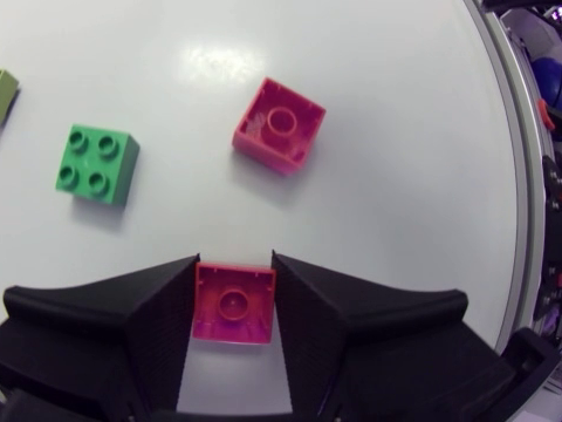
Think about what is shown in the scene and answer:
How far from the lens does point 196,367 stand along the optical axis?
11.5 cm

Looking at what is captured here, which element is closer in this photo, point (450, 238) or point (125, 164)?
point (125, 164)

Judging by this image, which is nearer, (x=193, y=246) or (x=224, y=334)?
(x=224, y=334)

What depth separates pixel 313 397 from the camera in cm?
5.7

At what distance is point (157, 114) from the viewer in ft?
0.382

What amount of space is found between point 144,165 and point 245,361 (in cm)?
11.2

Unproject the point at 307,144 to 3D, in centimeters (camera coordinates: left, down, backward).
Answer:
(-1.2, -2.9, -11.5)

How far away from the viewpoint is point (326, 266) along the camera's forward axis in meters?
0.135

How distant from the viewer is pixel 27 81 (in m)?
0.093

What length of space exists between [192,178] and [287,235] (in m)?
0.053

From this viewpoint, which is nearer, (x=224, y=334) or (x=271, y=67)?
(x=224, y=334)

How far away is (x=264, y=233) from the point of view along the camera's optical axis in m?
0.127

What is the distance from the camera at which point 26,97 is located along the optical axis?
93 millimetres

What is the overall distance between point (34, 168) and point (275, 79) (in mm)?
145

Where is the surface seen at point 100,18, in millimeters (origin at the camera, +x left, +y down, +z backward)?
(111, -125, -107)

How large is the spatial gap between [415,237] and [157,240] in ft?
0.481

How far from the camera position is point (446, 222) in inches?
6.31
